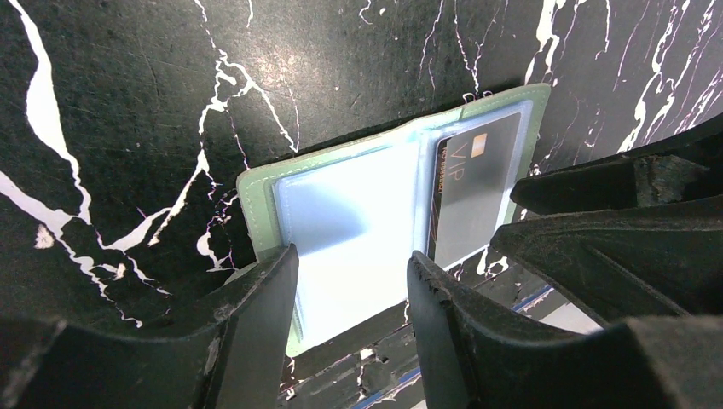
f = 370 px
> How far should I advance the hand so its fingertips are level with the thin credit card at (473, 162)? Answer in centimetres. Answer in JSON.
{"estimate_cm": 4.9}
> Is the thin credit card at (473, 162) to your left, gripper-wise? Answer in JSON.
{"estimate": false}
